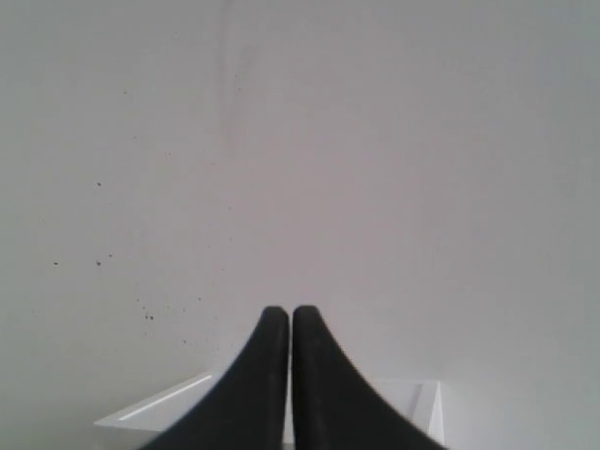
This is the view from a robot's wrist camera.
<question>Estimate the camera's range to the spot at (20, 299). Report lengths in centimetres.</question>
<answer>84.9 cm</answer>
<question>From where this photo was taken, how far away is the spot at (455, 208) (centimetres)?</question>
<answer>63.3 cm</answer>
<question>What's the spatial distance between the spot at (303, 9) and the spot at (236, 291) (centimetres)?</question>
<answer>41.9 cm</answer>
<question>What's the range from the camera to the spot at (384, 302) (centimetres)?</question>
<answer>66.8 cm</answer>
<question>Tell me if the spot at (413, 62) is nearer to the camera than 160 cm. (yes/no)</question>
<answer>Yes</answer>
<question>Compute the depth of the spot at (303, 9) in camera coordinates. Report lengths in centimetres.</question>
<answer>68.3 cm</answer>
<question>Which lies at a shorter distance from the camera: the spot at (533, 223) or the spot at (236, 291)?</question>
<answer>The spot at (533, 223)</answer>
